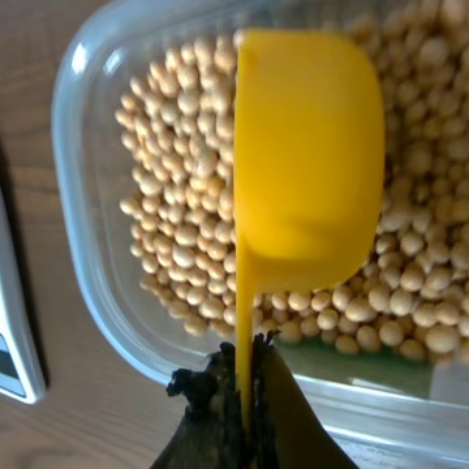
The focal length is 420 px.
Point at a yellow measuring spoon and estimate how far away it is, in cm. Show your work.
Pixel: (308, 104)
Edges: (236, 228), (375, 228)
Size in pixels = 375 - 236 = 139 px
True size: about 3.2 cm
Distance = focal length * true size / size in pixels = 420 * 3.2 / 139 = 9.7 cm
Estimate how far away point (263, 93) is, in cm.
8.9
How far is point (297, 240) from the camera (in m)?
0.091
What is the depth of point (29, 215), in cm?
27.3
